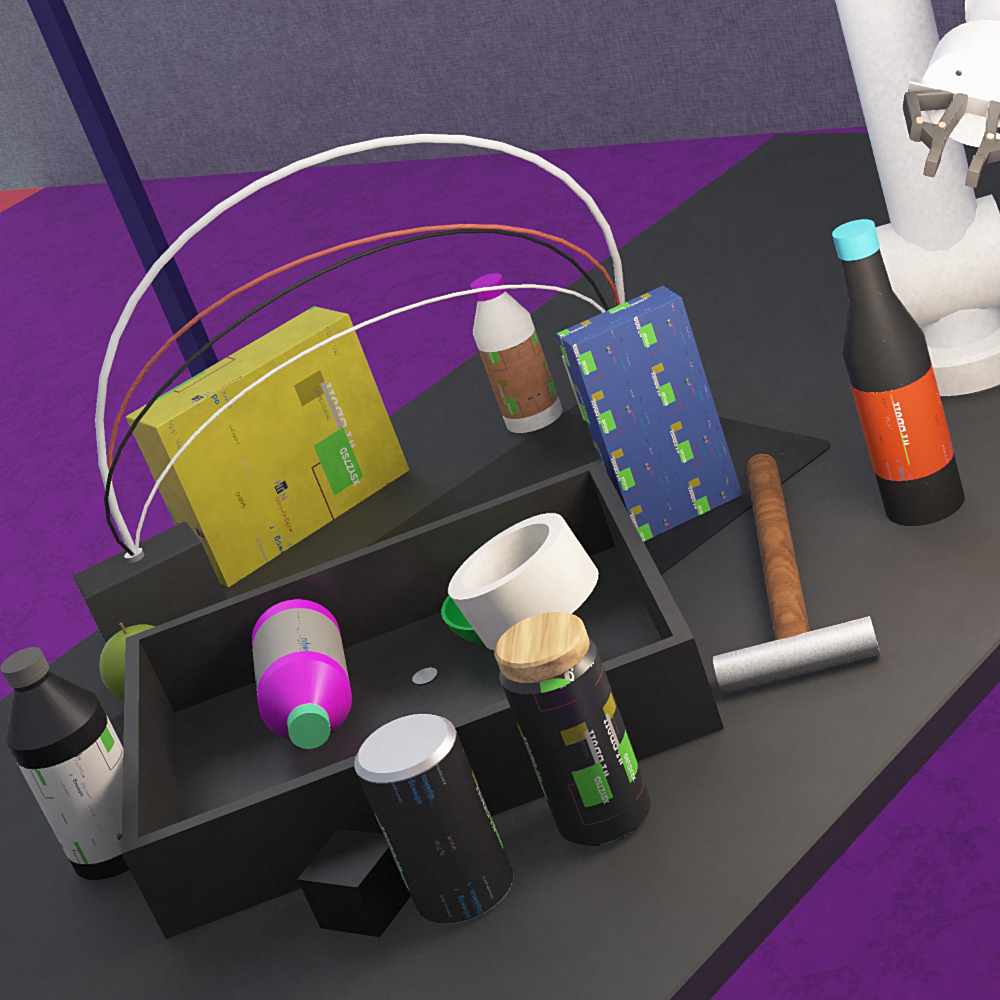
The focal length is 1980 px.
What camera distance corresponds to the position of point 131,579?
5.382ft

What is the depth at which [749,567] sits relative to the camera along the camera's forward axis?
1.504m

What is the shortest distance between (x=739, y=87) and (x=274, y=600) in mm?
3181

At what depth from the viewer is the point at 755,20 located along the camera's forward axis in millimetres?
4364

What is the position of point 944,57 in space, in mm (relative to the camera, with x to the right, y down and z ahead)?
(294, -292, 1310)

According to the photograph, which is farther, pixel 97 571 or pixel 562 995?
pixel 97 571

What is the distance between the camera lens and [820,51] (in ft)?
14.140

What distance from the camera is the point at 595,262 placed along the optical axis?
165.3cm

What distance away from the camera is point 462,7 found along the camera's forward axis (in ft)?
15.889

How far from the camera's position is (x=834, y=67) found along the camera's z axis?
4.311m

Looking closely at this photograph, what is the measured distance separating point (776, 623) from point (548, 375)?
1.687 ft

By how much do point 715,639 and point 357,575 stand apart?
30.1cm

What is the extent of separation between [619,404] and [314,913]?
0.477 meters

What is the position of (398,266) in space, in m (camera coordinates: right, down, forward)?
(-0.232, -0.534, 4.538)

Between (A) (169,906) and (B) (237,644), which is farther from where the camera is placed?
(B) (237,644)

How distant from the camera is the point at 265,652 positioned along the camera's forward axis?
148.6 centimetres

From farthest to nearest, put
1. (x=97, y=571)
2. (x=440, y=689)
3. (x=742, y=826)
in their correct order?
(x=97, y=571)
(x=440, y=689)
(x=742, y=826)
